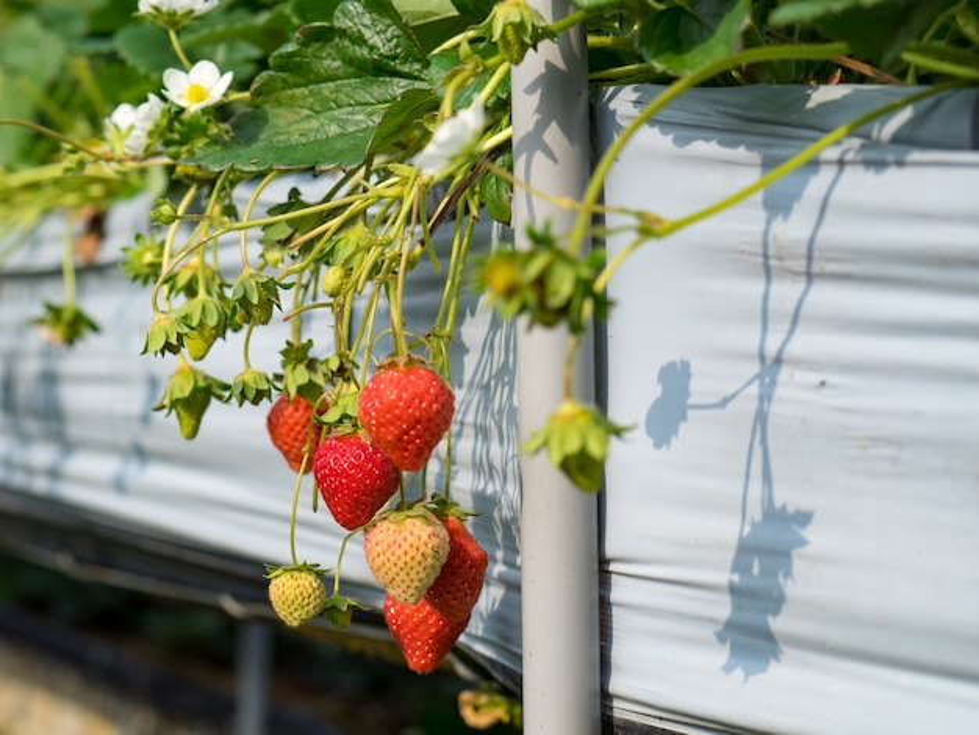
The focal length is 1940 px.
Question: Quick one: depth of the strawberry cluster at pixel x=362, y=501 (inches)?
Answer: 29.1 inches.

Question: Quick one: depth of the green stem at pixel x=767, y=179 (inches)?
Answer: 25.3 inches.

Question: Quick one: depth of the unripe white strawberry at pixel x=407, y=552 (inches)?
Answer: 28.0 inches.

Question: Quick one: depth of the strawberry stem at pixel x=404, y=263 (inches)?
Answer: 28.4 inches.

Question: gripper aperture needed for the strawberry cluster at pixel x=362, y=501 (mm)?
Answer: 74 millimeters.

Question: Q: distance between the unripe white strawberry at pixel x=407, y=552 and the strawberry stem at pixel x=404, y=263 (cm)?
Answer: 10.7 centimeters.

